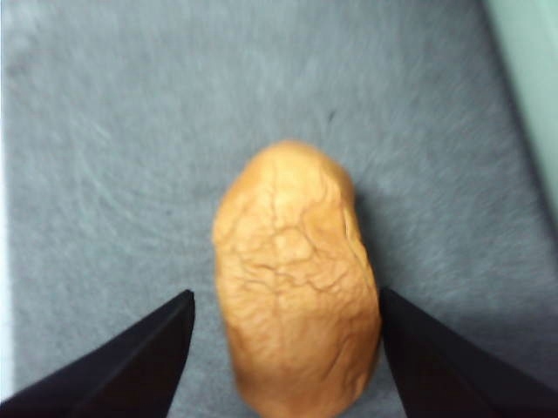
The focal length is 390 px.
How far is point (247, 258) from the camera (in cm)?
11.2
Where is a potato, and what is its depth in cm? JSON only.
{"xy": [296, 279], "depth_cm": 10.8}
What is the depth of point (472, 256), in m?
0.15
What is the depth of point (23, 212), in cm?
16.5
